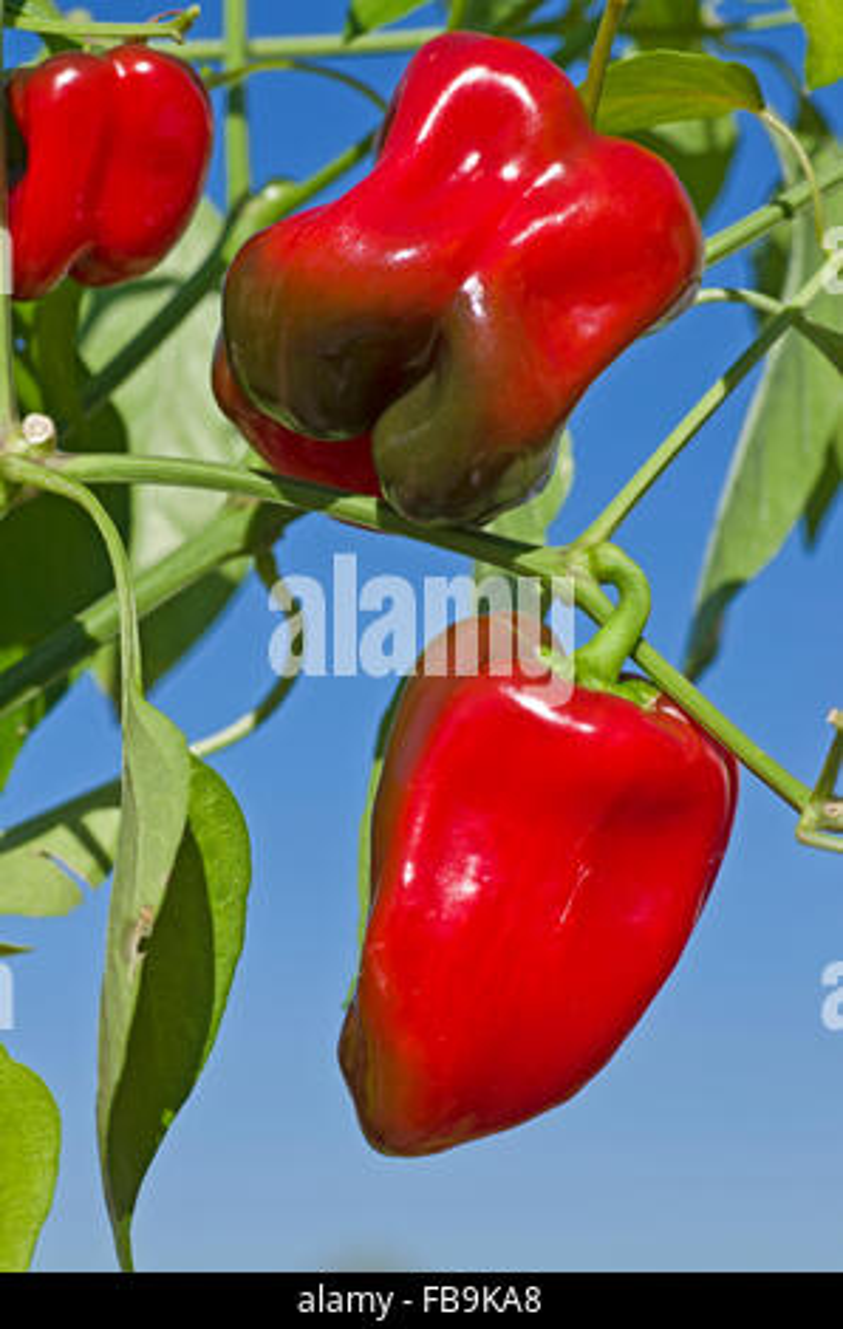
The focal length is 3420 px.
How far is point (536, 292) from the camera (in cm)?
62.7
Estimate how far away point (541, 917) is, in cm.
65.4
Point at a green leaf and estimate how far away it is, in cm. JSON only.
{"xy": [168, 982], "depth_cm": 62.7}
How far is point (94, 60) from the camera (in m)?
0.71
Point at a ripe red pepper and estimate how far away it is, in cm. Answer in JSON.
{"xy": [521, 894], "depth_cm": 65.5}
